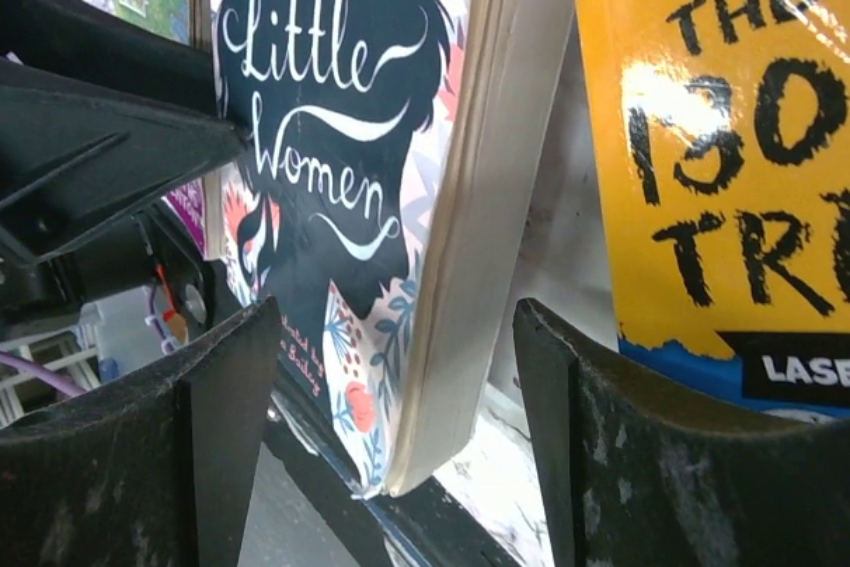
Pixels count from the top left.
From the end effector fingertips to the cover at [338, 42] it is 7 cm.
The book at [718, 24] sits 10 cm from the gripper's fingertips.
